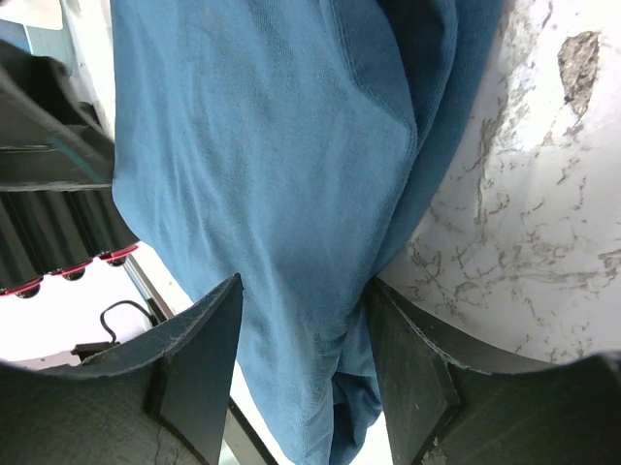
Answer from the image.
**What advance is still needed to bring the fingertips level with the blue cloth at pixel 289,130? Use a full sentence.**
In the gripper's forward direction, the gap from the tips to the blue cloth at pixel 289,130 measures 2.5 centimeters.

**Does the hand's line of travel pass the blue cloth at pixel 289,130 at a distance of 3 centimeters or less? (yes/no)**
No.

